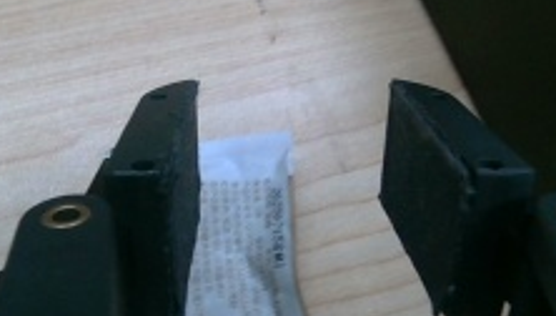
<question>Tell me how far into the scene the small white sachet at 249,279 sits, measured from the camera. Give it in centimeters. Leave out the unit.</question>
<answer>13.3</answer>
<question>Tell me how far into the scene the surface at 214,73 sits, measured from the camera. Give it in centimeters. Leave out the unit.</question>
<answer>16.1</answer>
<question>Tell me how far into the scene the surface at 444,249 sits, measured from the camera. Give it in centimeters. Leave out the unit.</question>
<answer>8.6</answer>
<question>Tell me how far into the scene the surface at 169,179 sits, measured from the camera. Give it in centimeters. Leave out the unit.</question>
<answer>8.2</answer>
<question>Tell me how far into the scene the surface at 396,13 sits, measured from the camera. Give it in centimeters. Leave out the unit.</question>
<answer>18.0</answer>
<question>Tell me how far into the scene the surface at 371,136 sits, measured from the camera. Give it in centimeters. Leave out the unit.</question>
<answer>16.0</answer>
